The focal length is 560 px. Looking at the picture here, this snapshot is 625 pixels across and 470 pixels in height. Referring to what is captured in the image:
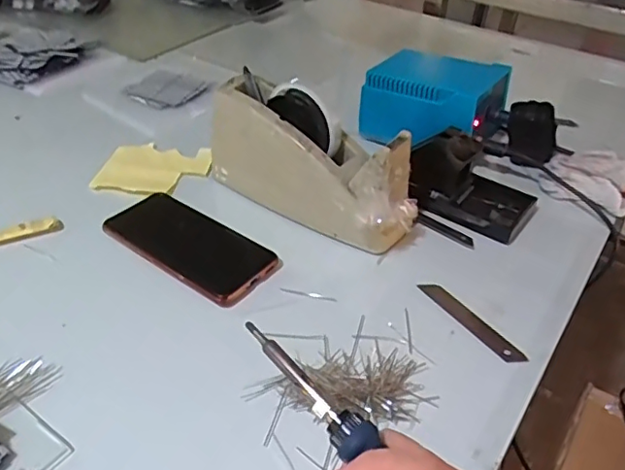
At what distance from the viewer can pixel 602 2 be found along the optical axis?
1.01 metres

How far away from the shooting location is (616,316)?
1.53 m

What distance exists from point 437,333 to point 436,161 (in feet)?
0.62

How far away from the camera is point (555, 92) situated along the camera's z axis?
1.05 metres

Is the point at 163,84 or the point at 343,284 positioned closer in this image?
the point at 343,284

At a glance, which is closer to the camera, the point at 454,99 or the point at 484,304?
the point at 484,304

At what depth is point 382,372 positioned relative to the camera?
408mm

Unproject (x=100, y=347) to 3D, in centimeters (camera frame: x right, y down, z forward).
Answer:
(-16.1, 8.5, 42.2)

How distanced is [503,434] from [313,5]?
98.8 centimetres

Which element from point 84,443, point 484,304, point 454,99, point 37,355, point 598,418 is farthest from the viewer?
point 598,418

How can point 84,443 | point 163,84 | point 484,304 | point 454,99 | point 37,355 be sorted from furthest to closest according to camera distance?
point 163,84, point 454,99, point 484,304, point 37,355, point 84,443

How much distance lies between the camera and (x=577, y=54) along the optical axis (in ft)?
3.26

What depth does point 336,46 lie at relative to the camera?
105.9 cm

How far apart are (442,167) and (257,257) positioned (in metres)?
0.21

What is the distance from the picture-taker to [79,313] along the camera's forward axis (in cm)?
44.7

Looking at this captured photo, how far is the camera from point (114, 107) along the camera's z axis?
725 mm

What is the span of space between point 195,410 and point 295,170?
0.24 m

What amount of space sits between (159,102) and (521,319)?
52.2cm

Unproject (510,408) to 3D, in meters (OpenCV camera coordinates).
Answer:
(0.140, 0.122, 0.393)

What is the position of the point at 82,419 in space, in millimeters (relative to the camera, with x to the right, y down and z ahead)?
(-155, 123, 374)

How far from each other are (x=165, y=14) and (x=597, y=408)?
94.4 centimetres

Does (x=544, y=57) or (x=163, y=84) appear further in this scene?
(x=544, y=57)

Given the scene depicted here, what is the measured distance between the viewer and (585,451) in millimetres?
635
